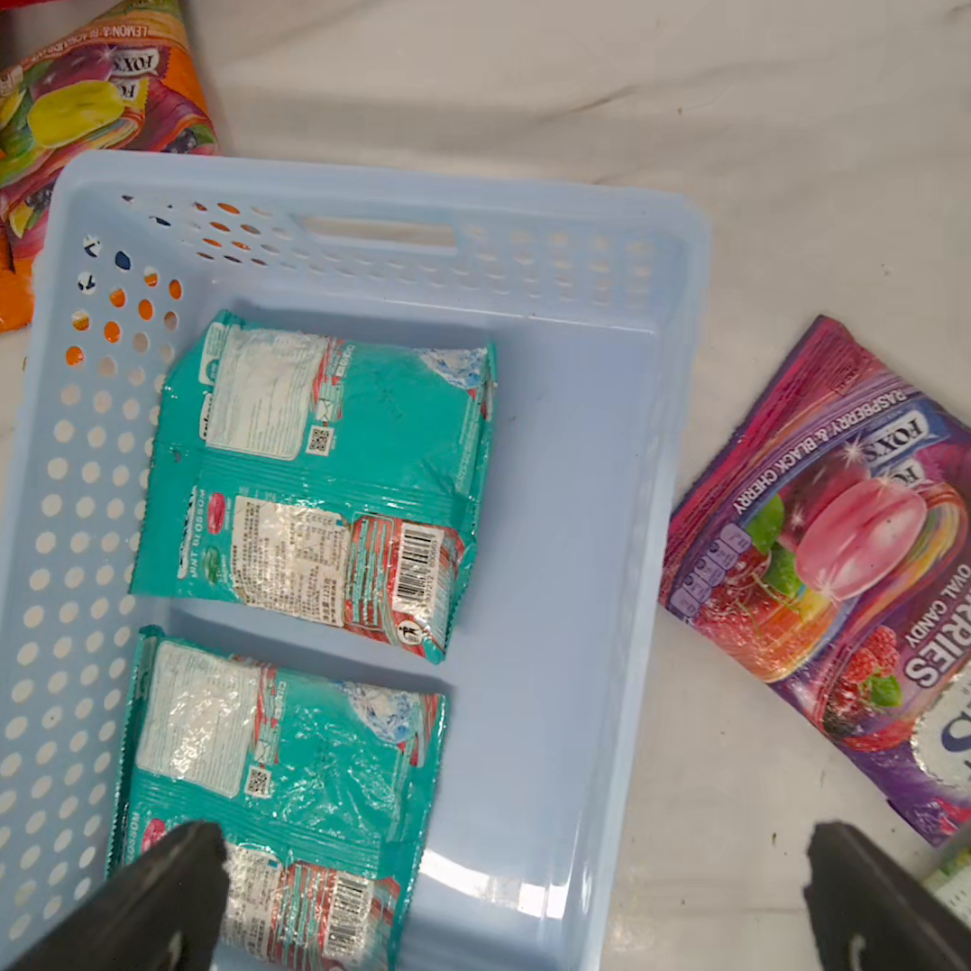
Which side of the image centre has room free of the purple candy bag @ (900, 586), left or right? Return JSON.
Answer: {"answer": "left"}
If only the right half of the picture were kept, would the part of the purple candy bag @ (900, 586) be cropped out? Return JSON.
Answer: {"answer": "no"}
